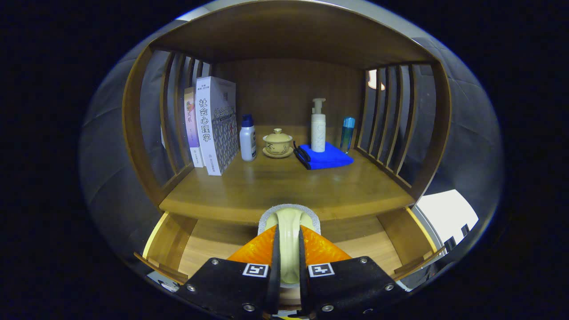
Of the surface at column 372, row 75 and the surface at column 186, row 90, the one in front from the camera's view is the surface at column 186, row 90.
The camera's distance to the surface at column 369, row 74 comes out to 34.7 cm.
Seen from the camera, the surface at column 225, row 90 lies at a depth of 29.1 cm.
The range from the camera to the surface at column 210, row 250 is 22.8 cm.
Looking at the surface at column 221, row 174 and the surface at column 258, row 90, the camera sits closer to the surface at column 221, row 174.
